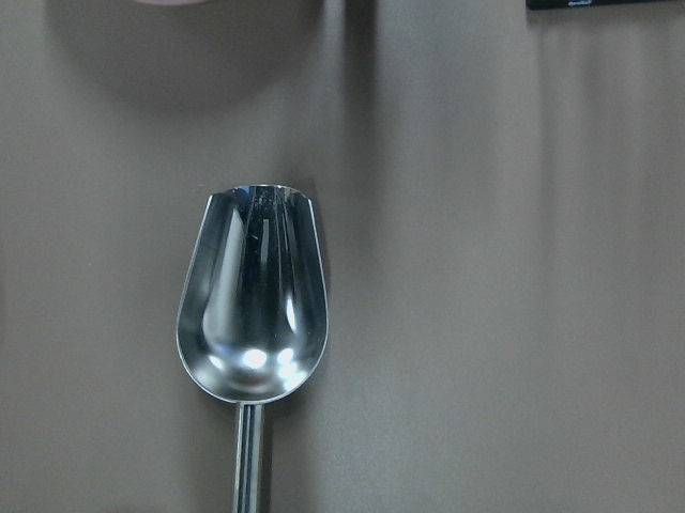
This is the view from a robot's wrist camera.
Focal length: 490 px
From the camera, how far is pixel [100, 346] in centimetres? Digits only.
35.6
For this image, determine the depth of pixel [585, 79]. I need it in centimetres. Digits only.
34.8
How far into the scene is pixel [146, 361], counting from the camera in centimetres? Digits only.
35.5
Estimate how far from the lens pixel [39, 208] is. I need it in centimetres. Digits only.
35.7
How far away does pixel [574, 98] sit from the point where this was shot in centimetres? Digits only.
34.8
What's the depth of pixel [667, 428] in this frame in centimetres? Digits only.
34.7
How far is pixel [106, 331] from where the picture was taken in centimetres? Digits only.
35.6
